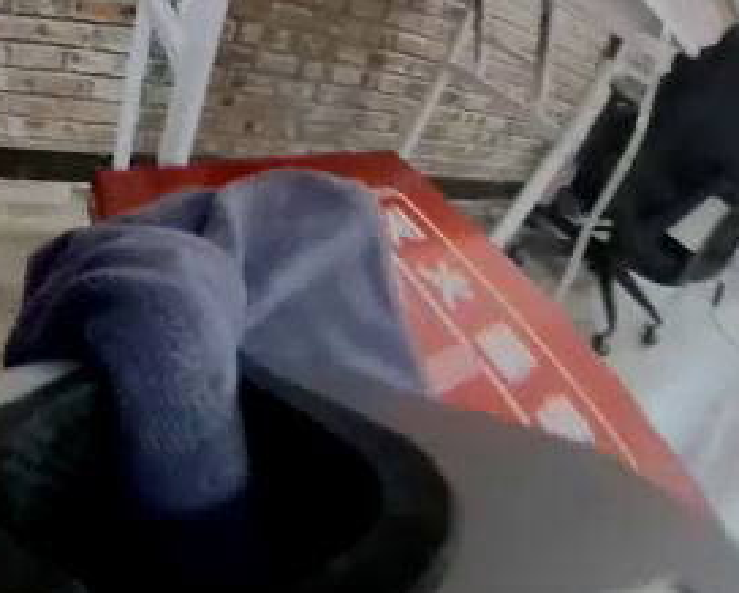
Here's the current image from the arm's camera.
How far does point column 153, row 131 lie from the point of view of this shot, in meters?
Approximately 0.808 meters.
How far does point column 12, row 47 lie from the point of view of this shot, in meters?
Approximately 0.469 meters.
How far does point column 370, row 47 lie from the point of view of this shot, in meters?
Approximately 0.935 meters.
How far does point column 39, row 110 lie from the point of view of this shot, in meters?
Approximately 0.600 meters.
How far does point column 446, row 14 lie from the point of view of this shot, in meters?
Approximately 0.980 meters.
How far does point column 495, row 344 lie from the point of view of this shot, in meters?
Approximately 0.188 meters.
